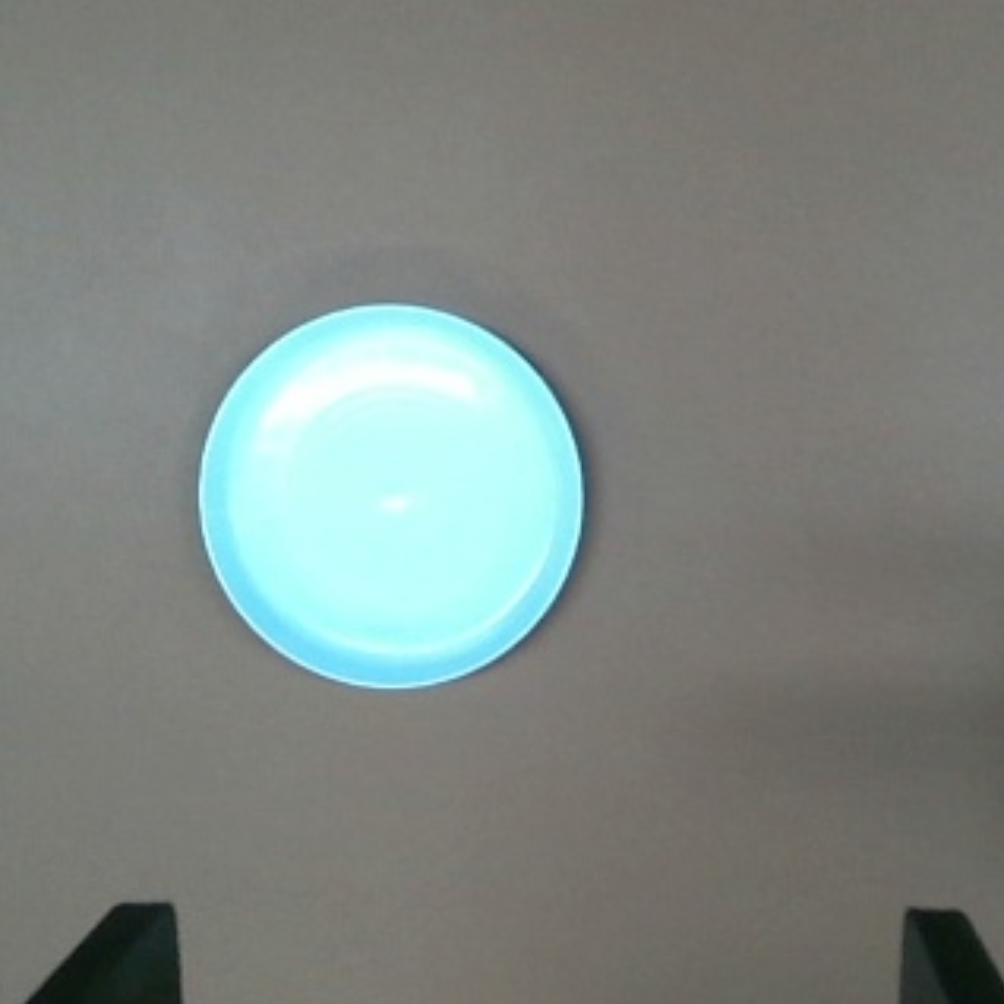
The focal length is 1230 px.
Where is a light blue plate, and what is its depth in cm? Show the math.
Location: (393, 487)
Edge pixels: (200, 497), (582, 497)
Size in pixels = 582 - 200 = 382 px
True size: about 18.6 cm
Depth = focal length * true size / size in pixels = 1230 * 18.6 / 382 = 59.9 cm
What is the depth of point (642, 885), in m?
0.620
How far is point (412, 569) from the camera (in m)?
0.607
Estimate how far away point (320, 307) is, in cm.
60.3
